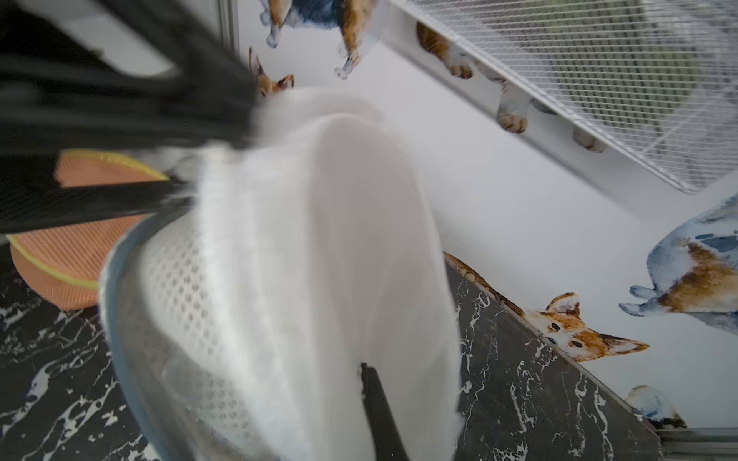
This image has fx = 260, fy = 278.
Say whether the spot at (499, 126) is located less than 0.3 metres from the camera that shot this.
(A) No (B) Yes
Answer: (A) No
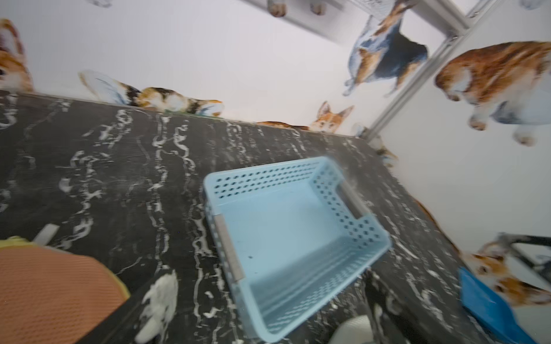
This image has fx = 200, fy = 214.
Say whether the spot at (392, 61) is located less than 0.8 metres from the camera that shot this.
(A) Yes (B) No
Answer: (A) Yes
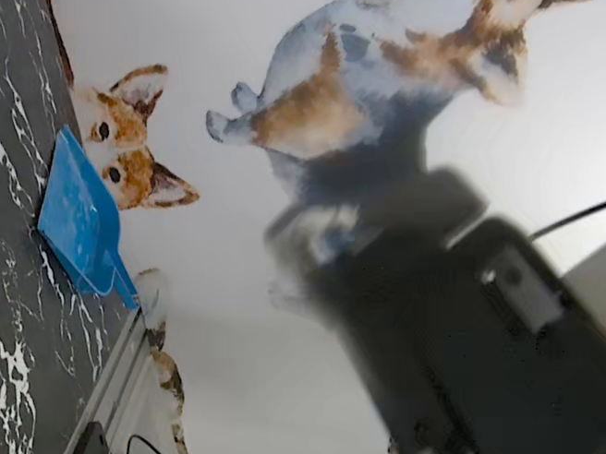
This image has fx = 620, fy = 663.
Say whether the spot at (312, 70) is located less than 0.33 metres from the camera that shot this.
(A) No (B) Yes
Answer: (A) No
